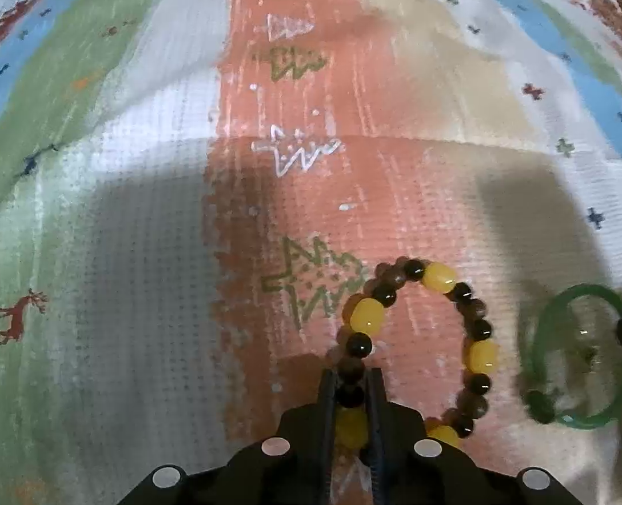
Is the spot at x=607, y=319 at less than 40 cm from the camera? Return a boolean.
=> True
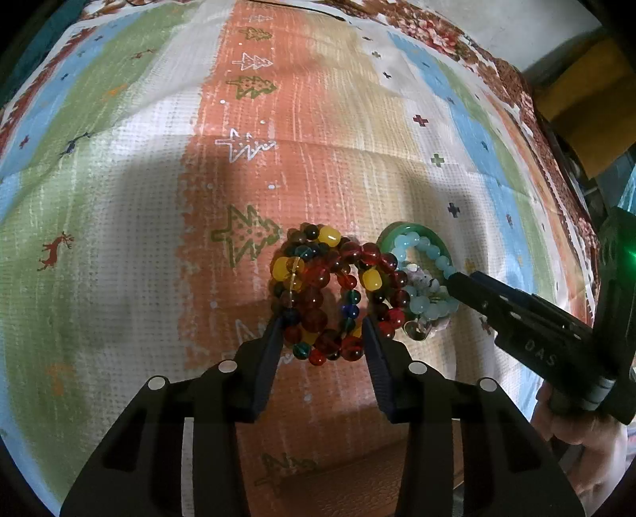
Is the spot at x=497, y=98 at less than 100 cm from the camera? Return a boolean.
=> True
